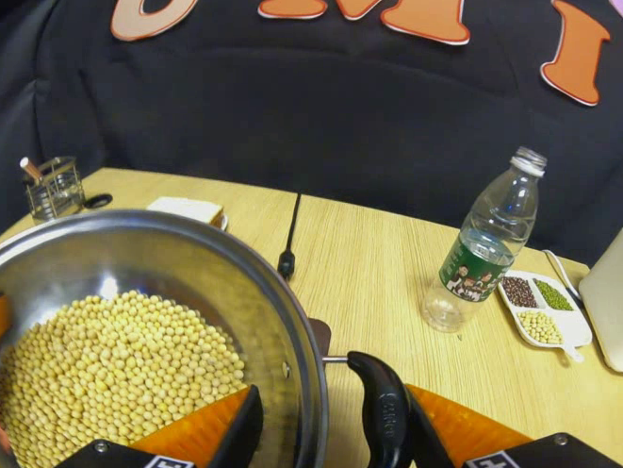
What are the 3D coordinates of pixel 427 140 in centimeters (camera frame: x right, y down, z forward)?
(22.3, -21.4, 53.8)

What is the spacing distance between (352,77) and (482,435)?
57.5cm

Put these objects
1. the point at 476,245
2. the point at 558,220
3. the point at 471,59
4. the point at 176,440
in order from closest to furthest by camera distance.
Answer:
1. the point at 176,440
2. the point at 476,245
3. the point at 471,59
4. the point at 558,220

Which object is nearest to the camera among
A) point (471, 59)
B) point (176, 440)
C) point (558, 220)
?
point (176, 440)

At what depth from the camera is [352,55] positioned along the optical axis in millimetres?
454

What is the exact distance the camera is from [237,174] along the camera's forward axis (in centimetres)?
59.4

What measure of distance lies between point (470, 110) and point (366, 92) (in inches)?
8.09

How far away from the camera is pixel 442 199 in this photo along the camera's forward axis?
61.2 cm

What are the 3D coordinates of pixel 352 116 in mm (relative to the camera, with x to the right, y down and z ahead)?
(74, -251, 525)

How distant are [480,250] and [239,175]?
0.490 m

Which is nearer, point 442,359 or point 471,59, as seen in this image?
point 442,359

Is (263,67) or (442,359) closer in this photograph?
(442,359)

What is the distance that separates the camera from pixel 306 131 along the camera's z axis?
54.5 centimetres

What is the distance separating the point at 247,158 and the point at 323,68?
0.247 m

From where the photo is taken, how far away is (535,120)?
46.0 cm

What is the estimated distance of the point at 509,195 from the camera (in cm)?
20.5

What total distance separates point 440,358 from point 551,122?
599mm

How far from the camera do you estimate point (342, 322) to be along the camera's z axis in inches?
11.33

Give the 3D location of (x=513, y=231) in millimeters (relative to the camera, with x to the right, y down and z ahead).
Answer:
(162, -6, 206)

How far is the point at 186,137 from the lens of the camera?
0.540 meters

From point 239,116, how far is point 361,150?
0.801 feet

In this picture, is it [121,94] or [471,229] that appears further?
[121,94]

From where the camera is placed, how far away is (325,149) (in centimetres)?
56.6
